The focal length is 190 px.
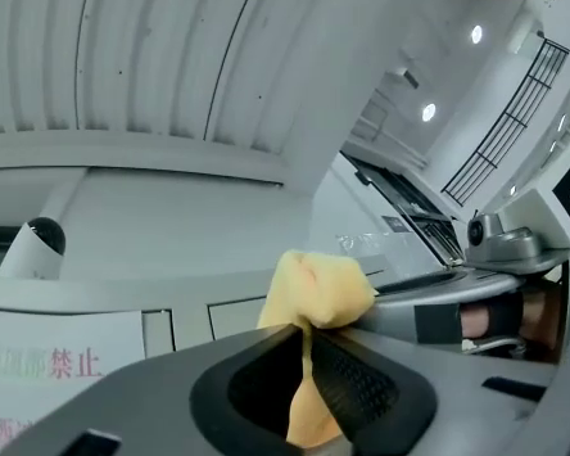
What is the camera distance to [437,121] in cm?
426.0

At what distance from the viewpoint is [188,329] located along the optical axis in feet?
0.458

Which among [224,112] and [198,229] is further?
[224,112]

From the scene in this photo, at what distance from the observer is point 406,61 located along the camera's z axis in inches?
121.58

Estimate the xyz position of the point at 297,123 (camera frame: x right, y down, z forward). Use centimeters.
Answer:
(6.6, -64.1, 110.8)

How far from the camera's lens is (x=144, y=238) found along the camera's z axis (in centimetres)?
66.2

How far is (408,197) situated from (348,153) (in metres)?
1.720

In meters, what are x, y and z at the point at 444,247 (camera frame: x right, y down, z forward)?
(2.668, 0.325, 2.623)

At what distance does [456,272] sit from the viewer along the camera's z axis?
0.319ft

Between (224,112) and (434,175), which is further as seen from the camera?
(434,175)

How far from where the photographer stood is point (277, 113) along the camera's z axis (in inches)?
42.65

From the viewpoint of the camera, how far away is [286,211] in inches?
43.20

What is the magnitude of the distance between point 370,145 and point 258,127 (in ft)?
12.310

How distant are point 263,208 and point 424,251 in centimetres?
77.7

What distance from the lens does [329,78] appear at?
0.848 meters

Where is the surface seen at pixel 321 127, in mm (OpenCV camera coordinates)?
(195, -558, 992)

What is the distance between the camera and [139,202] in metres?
0.757

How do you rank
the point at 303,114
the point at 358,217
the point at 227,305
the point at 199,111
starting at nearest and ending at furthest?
the point at 227,305 → the point at 199,111 → the point at 303,114 → the point at 358,217

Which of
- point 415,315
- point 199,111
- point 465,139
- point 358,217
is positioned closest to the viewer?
point 415,315

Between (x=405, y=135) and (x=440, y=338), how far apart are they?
5908 mm

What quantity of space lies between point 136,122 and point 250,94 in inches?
25.20

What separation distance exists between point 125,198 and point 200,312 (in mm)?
886

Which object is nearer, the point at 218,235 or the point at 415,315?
the point at 415,315
